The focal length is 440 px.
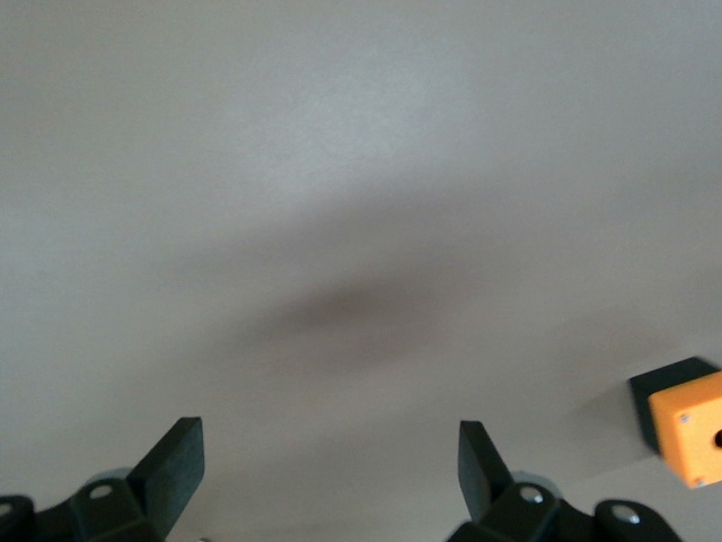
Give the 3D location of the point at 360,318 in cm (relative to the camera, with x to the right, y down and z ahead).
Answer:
(-0.3, 4.2, 39.6)

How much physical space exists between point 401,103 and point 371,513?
0.393 metres

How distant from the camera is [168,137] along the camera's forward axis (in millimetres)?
356

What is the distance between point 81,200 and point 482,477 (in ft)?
1.260

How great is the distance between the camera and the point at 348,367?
0.406m

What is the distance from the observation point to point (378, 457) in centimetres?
42.8

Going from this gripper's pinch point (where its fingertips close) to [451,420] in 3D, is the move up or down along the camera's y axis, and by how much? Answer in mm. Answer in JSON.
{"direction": "down", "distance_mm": 83}

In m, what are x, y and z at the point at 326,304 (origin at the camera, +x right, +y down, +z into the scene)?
(-0.033, 0.028, 0.391)

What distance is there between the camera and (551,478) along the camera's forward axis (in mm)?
439

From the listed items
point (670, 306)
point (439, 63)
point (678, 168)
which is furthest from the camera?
point (670, 306)

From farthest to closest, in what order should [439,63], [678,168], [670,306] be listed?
[670,306] → [678,168] → [439,63]

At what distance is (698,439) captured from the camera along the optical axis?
368 mm

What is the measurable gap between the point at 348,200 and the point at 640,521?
0.310 metres

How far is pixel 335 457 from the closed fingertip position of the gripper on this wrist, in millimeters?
290

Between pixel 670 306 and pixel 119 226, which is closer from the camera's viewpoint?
pixel 119 226

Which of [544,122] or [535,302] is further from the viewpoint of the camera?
[535,302]

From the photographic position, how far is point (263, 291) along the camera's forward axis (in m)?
0.387

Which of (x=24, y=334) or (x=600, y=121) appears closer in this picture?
(x=600, y=121)

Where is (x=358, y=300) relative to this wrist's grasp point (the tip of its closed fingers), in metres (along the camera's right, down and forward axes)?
(0.006, -0.035, 0.228)

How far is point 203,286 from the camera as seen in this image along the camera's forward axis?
384 millimetres

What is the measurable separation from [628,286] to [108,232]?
0.464 m

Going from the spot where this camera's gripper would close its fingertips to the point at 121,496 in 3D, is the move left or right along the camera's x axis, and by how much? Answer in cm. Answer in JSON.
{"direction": "left", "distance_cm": 4.9}

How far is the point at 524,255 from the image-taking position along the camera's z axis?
0.387m

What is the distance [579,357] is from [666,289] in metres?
0.099

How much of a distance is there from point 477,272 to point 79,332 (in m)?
0.362

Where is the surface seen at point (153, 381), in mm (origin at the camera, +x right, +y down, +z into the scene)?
(-195, 101, 403)

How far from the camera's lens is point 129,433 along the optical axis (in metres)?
0.414
